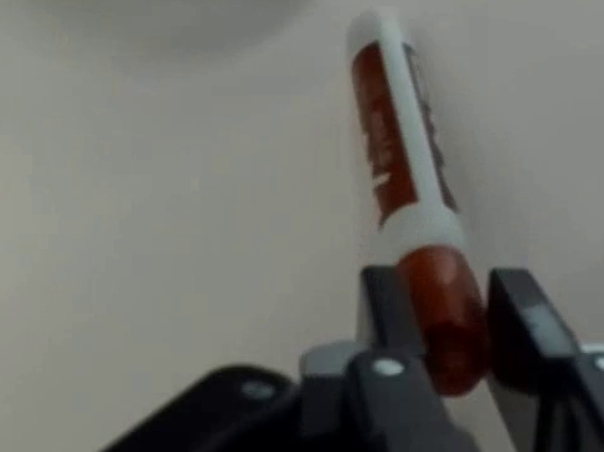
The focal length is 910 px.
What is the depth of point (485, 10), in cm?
27.2
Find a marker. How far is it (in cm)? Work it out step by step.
Location: (422, 226)
Edge pixels: (380, 211), (451, 193)
Span in the image = √((451 - 380)² + (211 - 193)²) = 73 px
Real span ≈ 1.6 cm
Depth = focal length · real span / span in the image = 910 · 1.6 / 73 = 19.9 cm
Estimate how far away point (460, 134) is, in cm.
25.7
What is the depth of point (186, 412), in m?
0.115
